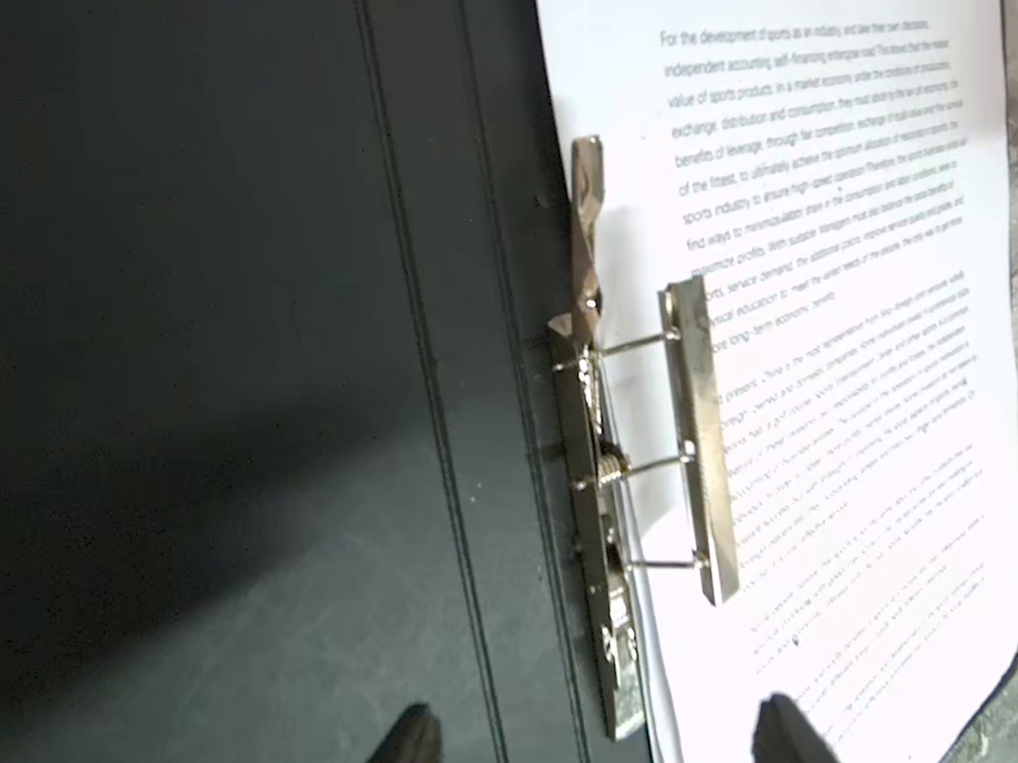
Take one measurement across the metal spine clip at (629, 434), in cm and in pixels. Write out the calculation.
True size: about 3.5 cm
Edges: (563, 442), (719, 424)
Size in pixels = sqrt((719 - 563)^2 + (442 - 424)^2) = 157 px
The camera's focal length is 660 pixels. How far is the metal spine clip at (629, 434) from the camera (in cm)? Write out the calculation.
Distance from the camera = focal length * true size / size in pixels = 660 * 3.5 / 157 = 14.7 cm
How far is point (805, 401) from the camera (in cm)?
19.8
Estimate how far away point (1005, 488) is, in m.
0.286
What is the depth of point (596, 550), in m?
0.150
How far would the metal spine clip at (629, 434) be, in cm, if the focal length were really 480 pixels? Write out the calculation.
Distance from the camera = focal length * true size / size in pixels = 480 * 3.5 / 157 = 10.7 cm
